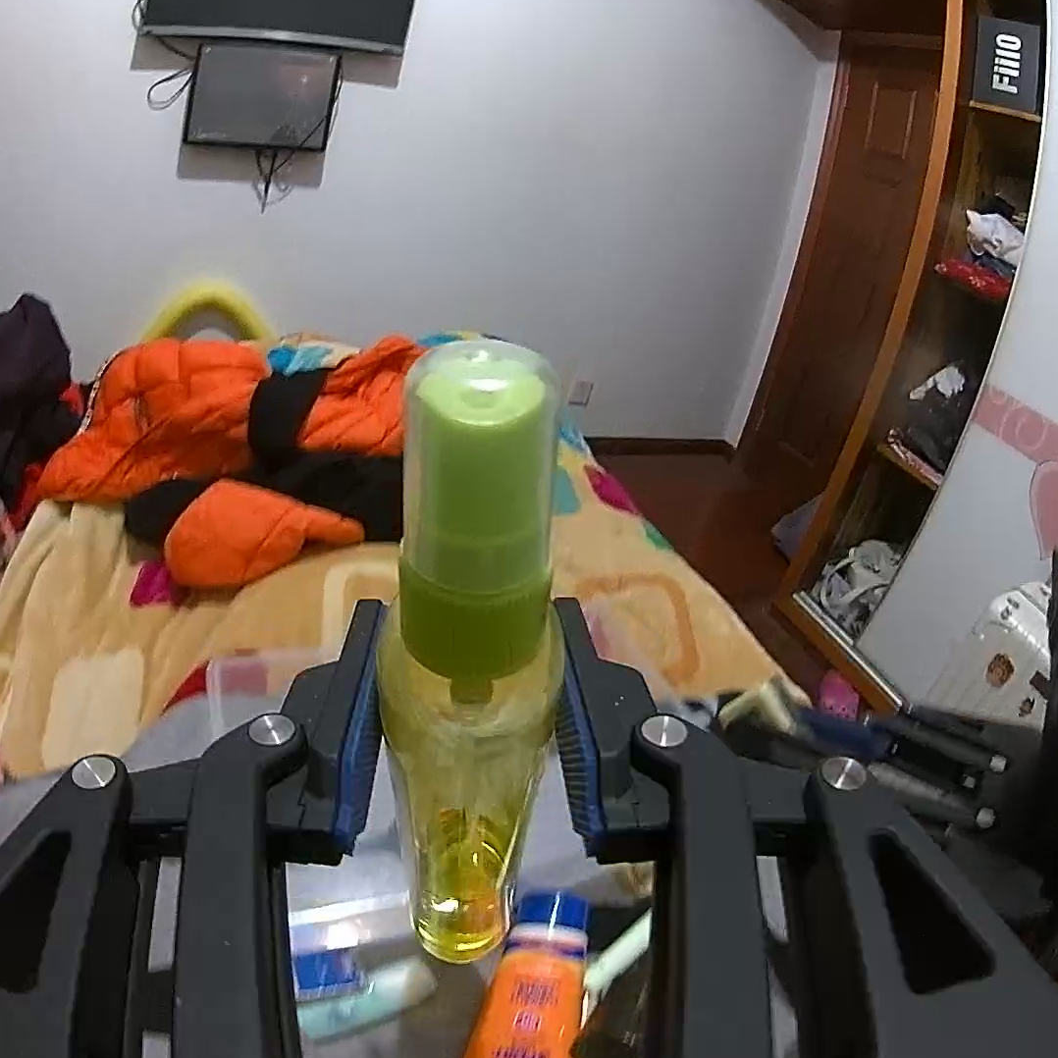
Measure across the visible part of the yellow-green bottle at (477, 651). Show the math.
Actual size ≈ 3.0 cm
Edge pixels: (379, 651), (561, 651)
Size in the image = 561 - 379 = 182 px
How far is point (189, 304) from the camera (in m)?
1.543
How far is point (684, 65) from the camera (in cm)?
167.8
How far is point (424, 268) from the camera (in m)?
1.783
